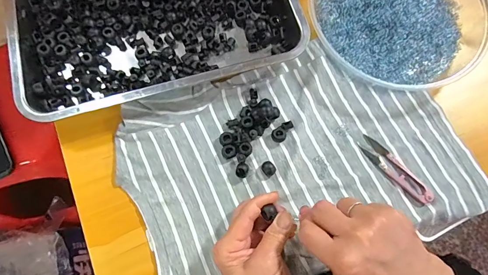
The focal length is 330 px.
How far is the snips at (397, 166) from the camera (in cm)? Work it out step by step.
Edges: (363, 136), (432, 201)
True size: about 11.4 cm
Apparent size = sqrt((432 - 363)^2 + (201 - 136)^2) = 95 px
Distance from the camera = focal length * true size / apparent size = 330 * 11.4 / 95 = 39.6 cm
